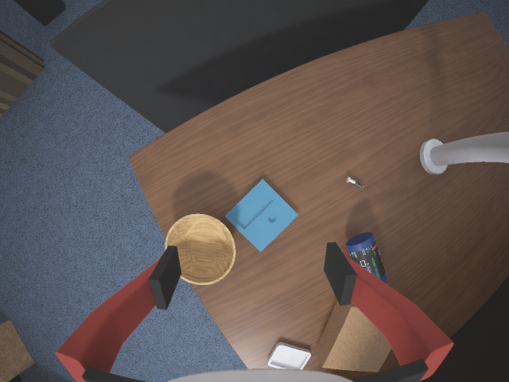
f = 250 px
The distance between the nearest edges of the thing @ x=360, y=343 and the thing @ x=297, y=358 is 13 millimeters.
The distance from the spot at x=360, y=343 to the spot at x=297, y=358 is 162 millimeters.
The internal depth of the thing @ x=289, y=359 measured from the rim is 8 millimeters.
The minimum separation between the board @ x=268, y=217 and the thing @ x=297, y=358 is 232 millimeters.
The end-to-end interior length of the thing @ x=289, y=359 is 77 millimeters.
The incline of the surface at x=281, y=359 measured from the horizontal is 0 degrees.
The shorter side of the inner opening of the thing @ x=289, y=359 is 58 millimeters.
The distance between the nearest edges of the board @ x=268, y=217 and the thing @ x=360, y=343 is 202 millimeters.
